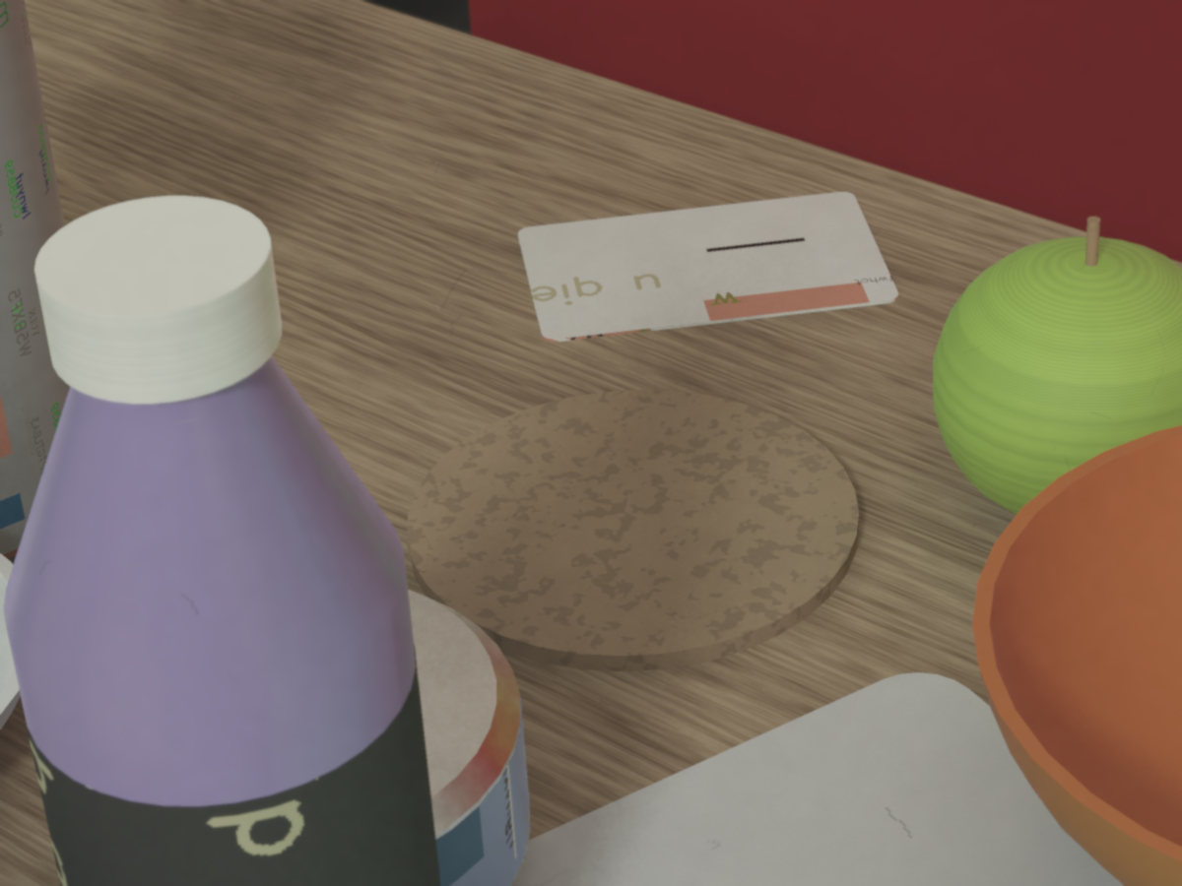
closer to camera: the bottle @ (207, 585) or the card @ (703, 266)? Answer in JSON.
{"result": "bottle"}
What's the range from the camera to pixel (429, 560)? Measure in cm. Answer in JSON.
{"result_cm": 58}
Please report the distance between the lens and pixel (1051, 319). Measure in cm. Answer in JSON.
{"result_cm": 55}
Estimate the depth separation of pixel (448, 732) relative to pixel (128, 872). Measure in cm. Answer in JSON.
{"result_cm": 10}
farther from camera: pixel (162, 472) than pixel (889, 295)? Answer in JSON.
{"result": false}
